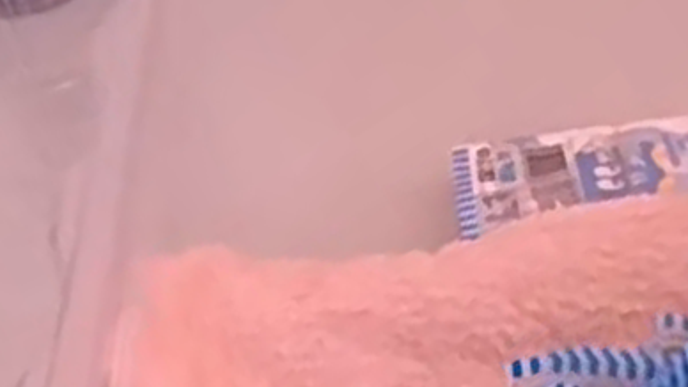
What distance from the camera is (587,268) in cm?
40.2

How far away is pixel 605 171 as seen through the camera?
0.452 meters

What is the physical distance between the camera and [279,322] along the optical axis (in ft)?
1.315

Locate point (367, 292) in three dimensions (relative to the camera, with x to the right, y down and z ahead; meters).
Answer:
(0.007, 0.030, 0.401)

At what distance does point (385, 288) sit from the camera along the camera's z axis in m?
0.401

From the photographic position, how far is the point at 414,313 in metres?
0.394

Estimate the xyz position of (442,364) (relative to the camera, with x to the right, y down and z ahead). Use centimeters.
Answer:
(3.0, 5.3, 39.8)

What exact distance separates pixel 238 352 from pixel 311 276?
1.38 inches

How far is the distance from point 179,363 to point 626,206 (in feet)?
0.489

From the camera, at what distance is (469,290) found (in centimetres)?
39.4

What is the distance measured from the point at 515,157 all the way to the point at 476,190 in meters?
0.022

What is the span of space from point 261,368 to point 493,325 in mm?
72

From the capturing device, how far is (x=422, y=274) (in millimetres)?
401

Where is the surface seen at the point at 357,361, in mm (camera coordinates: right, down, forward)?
(4, 51, 398)

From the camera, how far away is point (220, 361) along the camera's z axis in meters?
0.400

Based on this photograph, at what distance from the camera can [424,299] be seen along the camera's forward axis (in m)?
0.394

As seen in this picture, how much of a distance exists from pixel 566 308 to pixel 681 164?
3.36 inches
